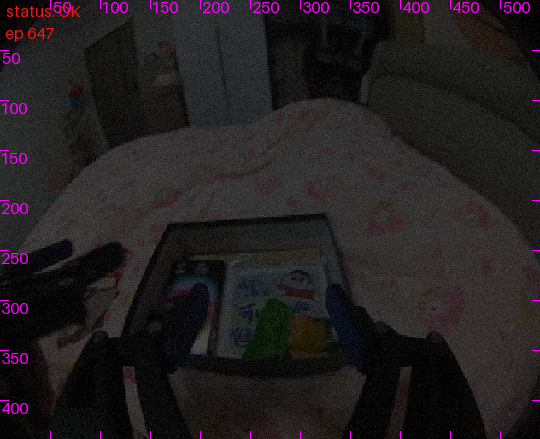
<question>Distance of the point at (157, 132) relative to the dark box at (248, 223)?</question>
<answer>77.5 inches.</answer>
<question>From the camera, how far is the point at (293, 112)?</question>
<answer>34.0 inches.</answer>
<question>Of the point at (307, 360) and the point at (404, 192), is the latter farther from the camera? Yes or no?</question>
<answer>Yes.</answer>
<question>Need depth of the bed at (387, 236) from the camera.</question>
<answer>13.2 inches.</answer>
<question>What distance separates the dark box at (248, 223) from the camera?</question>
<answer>14.4 inches.</answer>
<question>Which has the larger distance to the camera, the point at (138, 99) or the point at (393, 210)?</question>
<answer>The point at (138, 99).</answer>
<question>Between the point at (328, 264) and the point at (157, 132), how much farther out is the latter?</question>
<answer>53.8 inches.</answer>
